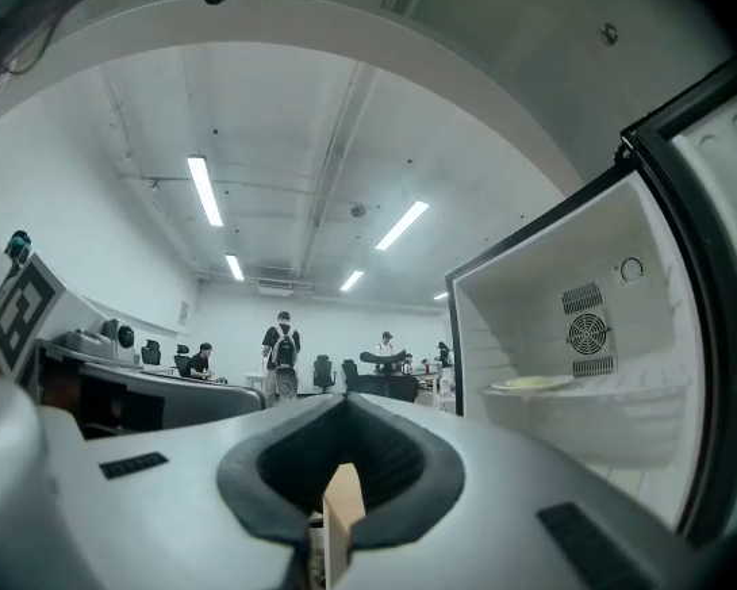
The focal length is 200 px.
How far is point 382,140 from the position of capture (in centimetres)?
227.6

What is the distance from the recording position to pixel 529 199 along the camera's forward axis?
10.242 ft

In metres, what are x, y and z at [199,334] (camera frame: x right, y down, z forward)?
(-4.089, 0.983, 3.977)

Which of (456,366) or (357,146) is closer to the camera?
(456,366)

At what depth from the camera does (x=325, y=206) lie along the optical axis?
3.170 meters

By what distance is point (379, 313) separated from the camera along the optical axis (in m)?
5.652

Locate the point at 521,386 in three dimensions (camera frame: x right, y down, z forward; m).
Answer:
(0.266, 0.155, 0.296)

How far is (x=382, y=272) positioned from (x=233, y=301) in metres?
3.951

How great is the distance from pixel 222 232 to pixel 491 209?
16.940ft

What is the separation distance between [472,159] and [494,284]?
123.00 inches

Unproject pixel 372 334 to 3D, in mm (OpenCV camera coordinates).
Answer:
(116, 1064, 5400)

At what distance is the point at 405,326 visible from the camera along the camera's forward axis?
5702 millimetres

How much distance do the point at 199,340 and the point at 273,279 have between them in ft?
7.959

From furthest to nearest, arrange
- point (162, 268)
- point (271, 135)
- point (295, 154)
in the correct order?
1. point (162, 268)
2. point (295, 154)
3. point (271, 135)

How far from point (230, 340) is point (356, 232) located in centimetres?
387.9

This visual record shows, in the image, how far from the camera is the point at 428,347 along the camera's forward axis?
567.5 centimetres

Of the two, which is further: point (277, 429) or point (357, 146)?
point (357, 146)

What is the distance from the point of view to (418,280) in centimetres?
569.5

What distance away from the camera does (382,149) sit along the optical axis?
7.893 ft

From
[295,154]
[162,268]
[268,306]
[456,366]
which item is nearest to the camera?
[456,366]

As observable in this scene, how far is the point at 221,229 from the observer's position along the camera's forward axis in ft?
10.583

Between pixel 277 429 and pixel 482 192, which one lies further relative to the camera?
pixel 482 192

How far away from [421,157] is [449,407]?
3059 mm
